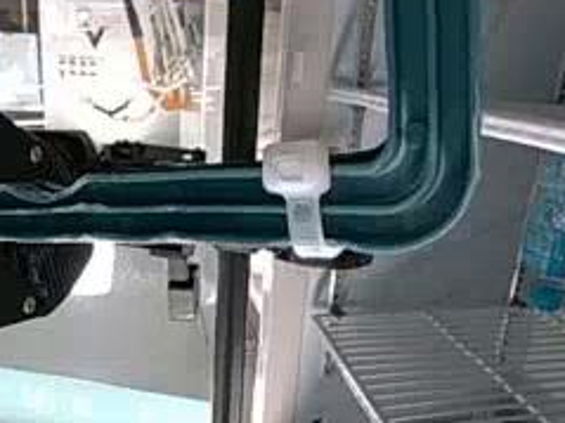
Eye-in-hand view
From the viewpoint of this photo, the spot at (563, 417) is 51 cm away.
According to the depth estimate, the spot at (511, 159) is 69 cm from the camera.
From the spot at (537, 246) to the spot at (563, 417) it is 17 cm.
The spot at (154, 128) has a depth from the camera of 63 cm.
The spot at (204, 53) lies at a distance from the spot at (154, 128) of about 11 cm.
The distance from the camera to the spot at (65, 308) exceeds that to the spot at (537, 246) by 12 cm.
